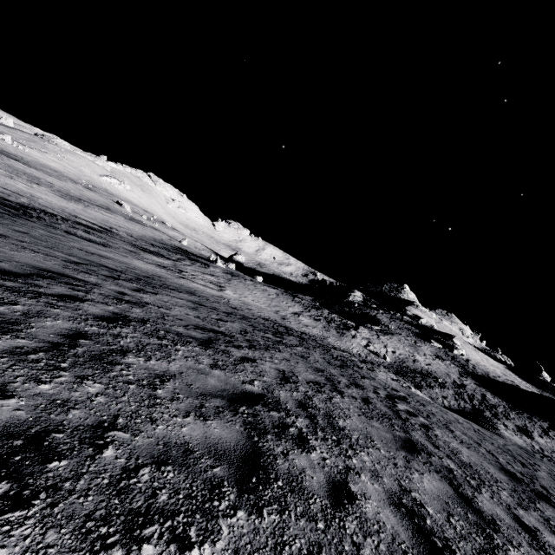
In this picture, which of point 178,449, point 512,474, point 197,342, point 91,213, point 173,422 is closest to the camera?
point 178,449

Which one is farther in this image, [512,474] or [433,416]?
[433,416]

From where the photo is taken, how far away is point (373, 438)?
5559mm

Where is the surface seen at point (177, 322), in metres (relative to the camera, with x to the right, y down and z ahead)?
(-2.73, 1.22, 7.57)

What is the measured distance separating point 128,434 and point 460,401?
26.1 metres

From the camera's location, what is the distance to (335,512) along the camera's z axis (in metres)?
2.84

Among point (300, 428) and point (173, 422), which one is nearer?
point (173, 422)

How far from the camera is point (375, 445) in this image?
5246mm

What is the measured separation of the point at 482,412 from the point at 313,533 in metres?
25.3

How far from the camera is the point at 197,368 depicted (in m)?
4.93

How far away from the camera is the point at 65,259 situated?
29.2 ft

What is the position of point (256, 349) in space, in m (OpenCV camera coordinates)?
(-0.67, 2.25, 8.71)

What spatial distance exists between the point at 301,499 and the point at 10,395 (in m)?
2.86

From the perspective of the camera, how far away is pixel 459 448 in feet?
25.8

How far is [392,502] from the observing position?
3523 millimetres

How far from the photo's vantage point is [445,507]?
404 cm

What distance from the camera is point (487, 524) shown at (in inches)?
163

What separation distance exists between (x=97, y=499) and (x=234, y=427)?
1884 millimetres

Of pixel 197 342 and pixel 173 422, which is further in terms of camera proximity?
pixel 197 342

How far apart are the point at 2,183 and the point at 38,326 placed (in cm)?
2584

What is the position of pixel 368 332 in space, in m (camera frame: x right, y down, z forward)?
(11.05, 6.72, 33.84)

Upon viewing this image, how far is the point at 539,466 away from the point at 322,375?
10.2 meters

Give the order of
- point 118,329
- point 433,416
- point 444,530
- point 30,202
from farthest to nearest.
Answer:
point 30,202 → point 433,416 → point 118,329 → point 444,530
